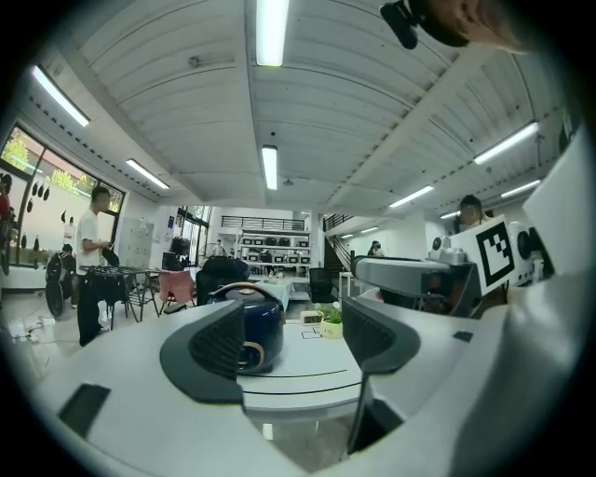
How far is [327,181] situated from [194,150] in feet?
8.724

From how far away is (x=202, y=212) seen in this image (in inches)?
209.59

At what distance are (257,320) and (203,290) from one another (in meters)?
1.190

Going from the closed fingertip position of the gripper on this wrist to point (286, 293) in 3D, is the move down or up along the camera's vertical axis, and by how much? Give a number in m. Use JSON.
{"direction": "down", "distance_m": 1.008}

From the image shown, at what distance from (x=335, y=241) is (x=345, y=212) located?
211.6 centimetres

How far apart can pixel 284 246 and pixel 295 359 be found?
3.069m

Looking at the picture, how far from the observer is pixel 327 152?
2084mm

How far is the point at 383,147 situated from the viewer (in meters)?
1.723

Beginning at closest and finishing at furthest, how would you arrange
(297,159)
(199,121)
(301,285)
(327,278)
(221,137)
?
1. (199,121)
2. (221,137)
3. (297,159)
4. (327,278)
5. (301,285)

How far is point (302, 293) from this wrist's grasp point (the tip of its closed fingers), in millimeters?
3787

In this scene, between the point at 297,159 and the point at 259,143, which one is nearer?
the point at 259,143

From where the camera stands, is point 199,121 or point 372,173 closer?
point 199,121

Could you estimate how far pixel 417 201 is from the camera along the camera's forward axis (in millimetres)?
3360

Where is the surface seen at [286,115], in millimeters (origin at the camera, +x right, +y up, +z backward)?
(-120, 1468, -1445)

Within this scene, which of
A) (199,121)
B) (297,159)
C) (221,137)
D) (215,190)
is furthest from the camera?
(215,190)

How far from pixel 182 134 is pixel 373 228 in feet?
20.594

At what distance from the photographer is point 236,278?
1307 mm

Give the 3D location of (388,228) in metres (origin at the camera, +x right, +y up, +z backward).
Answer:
(3.463, 0.183, -4.685)

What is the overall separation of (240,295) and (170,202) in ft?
15.945

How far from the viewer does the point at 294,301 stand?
3.576m

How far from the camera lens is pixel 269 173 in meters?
2.142

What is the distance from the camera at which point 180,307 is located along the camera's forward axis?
2.888ft

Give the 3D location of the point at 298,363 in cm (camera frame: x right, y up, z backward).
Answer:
(1.0, -51.3, -43.5)

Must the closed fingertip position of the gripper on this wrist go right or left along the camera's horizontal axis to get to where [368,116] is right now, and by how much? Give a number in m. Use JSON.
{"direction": "right", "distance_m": 0.898}

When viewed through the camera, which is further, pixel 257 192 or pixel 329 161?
pixel 257 192

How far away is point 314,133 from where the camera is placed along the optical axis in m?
1.726

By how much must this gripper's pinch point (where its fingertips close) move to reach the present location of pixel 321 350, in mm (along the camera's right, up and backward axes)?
(106, -467, -401)
